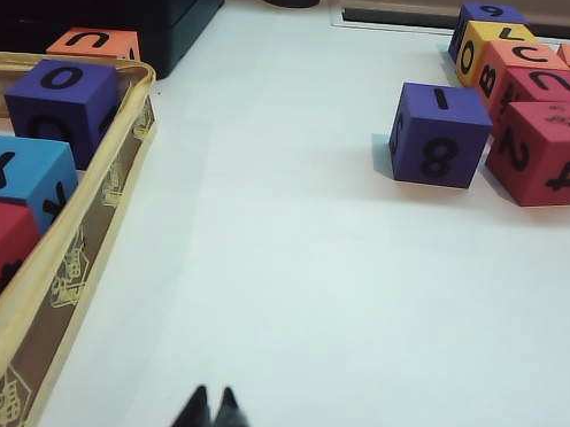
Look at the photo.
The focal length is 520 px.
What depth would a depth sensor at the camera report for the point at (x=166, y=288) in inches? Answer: roughly 10.5 inches
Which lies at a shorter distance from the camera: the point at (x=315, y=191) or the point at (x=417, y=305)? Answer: the point at (x=417, y=305)
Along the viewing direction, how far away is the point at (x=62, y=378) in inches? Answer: roughly 8.8 inches
